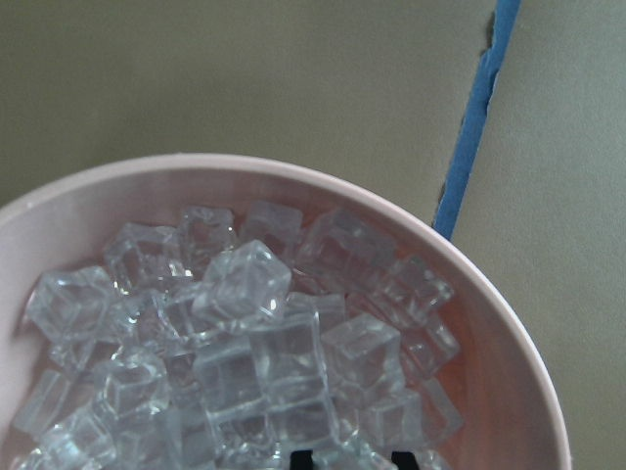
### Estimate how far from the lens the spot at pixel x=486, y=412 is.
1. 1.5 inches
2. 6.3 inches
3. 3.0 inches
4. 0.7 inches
2.

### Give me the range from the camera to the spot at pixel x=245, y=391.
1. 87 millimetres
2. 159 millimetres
2.

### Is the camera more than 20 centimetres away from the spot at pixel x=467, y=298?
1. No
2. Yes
1.

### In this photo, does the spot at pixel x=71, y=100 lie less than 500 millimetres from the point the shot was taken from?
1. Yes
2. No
1.

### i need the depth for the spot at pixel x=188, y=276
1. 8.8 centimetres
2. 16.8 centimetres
2.

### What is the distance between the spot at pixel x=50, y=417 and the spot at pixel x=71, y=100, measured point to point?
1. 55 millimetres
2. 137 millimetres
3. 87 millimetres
2.

